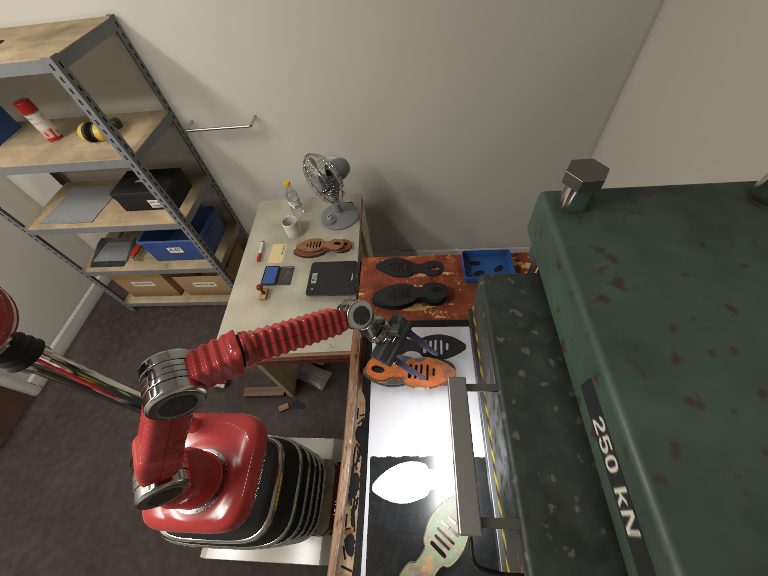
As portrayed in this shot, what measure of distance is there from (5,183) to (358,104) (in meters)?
2.256

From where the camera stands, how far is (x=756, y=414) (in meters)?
0.501

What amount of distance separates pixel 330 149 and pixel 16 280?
2.153m

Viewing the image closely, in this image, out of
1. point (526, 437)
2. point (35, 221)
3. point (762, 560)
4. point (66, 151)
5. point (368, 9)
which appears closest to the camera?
point (762, 560)

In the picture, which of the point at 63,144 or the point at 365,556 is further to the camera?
the point at 63,144

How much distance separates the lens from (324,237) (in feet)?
5.673

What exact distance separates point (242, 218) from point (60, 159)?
0.921m

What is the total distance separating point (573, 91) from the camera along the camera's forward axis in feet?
4.958

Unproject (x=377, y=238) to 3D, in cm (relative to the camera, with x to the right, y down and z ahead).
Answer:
(-4.6, -35.3, 235.4)

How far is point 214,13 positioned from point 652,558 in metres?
2.007

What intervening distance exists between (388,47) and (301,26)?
0.363 m

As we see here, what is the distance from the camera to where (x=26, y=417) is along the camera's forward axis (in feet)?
6.814

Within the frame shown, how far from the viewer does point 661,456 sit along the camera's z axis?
1.580 feet

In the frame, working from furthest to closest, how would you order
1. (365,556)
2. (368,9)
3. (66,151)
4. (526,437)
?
1. (66,151)
2. (368,9)
3. (365,556)
4. (526,437)

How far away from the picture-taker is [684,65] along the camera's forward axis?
115.6cm

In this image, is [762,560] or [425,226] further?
[425,226]

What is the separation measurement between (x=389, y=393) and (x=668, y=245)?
0.774 metres

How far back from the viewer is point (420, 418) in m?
0.948

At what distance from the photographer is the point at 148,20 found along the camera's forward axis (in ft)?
4.435

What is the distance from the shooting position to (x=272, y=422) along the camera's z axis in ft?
6.285

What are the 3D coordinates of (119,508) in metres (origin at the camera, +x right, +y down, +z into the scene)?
(-1.392, 1.160, 1.735)

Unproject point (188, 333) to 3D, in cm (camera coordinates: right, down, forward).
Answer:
(-137.8, 32.1, 232.4)

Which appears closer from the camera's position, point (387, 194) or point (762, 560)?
point (762, 560)
